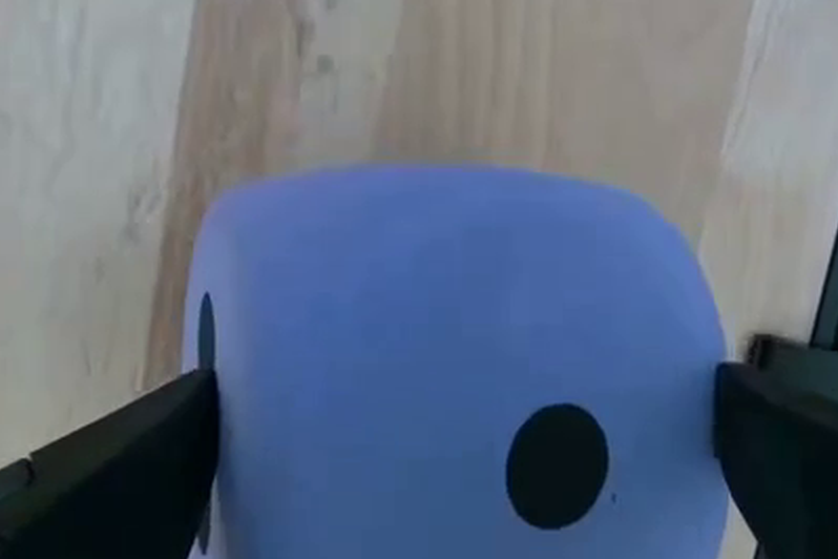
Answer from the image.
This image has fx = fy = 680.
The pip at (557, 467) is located 2.0 centimetres from the end effector's fingertips.
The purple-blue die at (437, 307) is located 2.3 centimetres from the end effector's fingertips.
